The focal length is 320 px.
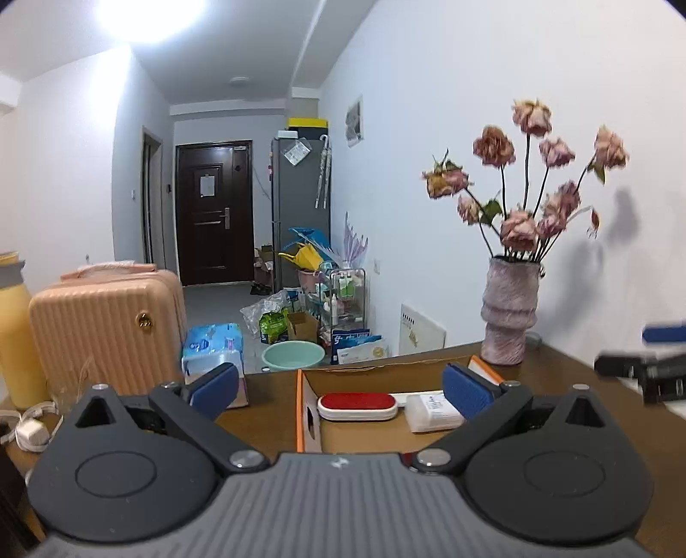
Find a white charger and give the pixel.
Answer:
(32,431)

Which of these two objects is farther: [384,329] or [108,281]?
[384,329]

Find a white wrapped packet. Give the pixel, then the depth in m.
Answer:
(433, 412), 0.446 m

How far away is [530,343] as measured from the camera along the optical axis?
2.461 feet

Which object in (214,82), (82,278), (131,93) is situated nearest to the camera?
(82,278)

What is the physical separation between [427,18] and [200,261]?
4.325m

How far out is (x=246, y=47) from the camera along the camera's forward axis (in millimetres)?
2391

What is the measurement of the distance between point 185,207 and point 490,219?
4.625 meters

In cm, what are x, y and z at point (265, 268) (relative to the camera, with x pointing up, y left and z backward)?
(23.1, 99.8, -407.7)

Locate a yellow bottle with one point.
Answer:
(15, 335)

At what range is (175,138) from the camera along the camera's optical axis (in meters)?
3.927

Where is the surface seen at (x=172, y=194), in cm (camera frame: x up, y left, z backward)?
(134.8, 248.6, -409.3)

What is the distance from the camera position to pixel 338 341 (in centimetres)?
202.1

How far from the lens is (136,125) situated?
245.4 centimetres

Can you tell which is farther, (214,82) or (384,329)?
(214,82)

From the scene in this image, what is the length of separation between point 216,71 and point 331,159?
179.5cm

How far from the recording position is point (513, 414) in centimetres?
7.4

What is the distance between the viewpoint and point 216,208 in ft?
14.374

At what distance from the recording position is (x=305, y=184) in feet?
9.750

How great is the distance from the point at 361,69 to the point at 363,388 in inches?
88.99
